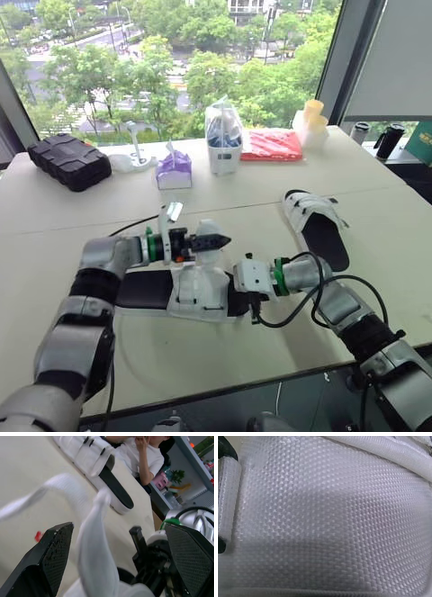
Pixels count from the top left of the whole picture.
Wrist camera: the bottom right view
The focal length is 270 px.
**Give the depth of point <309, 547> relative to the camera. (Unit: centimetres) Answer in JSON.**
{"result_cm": 6.8}

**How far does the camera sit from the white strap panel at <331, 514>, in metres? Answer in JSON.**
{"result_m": 0.071}

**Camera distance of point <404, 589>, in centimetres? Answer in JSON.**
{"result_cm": 6.9}

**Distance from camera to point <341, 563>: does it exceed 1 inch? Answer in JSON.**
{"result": true}

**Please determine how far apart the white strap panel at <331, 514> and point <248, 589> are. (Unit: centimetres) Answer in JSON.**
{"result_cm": 3.0}

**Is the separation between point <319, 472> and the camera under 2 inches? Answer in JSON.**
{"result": false}

